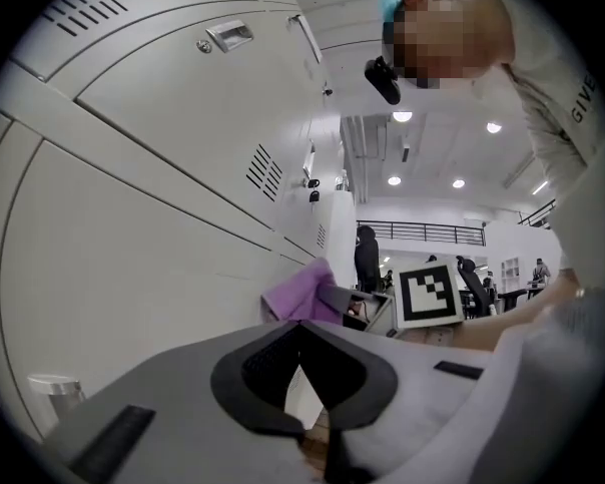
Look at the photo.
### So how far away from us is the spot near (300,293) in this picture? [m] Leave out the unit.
0.22

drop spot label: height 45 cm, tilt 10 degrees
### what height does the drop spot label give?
the label gives a height of 45 cm.

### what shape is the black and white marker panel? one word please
square

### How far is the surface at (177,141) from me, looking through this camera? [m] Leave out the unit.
0.09

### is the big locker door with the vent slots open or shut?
the locker door is shut.

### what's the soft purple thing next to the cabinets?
a cloth

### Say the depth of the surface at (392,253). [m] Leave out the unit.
5.48

